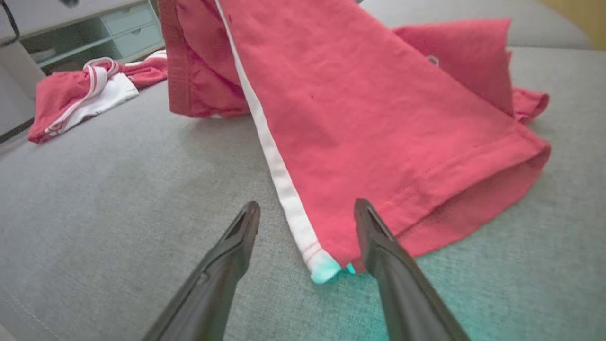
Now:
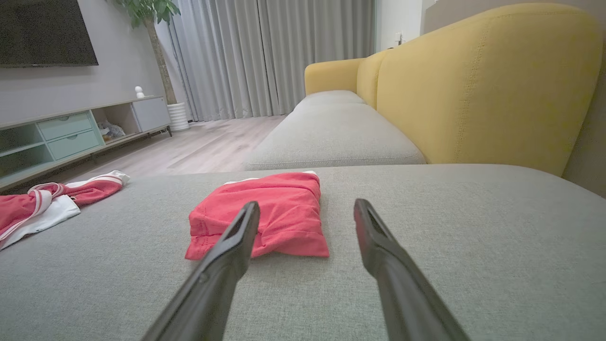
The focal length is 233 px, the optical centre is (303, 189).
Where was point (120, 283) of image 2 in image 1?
[182, 176]
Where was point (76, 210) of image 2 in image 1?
[134, 91]
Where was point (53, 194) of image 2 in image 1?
[108, 71]
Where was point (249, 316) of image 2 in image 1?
hidden
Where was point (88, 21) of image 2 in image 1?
out of view
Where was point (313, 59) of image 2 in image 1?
out of view
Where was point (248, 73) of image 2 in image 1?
out of view
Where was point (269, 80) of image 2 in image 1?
out of view
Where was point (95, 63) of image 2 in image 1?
out of view
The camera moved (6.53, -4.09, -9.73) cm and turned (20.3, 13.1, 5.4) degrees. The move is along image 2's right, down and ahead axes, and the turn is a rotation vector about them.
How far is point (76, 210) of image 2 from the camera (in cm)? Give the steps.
Match in image 1: (134, 91)
Lens distortion: too large to triangulate
Depth by eye ≈ 40.9 cm
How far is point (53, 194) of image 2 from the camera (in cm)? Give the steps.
Match in image 1: (108, 71)
Lens distortion: too large to triangulate
Depth by eye ≈ 42.1 cm
